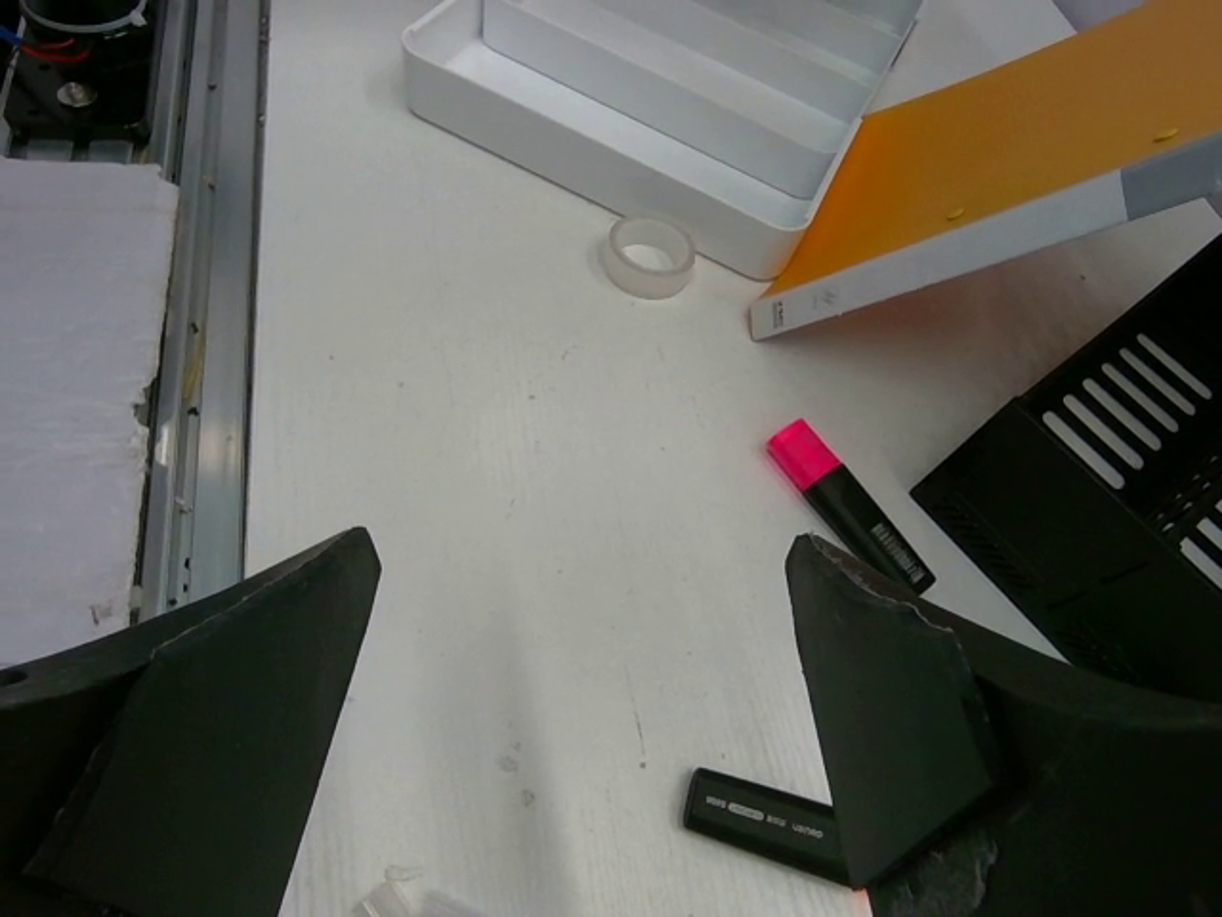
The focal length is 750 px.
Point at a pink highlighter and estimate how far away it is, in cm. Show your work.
Position in the image: (808, 463)
Edge pixels: (832, 528), (869, 495)
Size in pixels = √((869 − 832)² + (528 − 495)²) = 50 px
Actual size ≈ 2.5 cm
Depth = focal length × actual size ÷ size in pixels = 750 × 2.5 ÷ 50 = 37.5 cm
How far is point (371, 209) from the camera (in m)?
0.430
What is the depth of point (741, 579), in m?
0.356
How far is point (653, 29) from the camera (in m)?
0.557
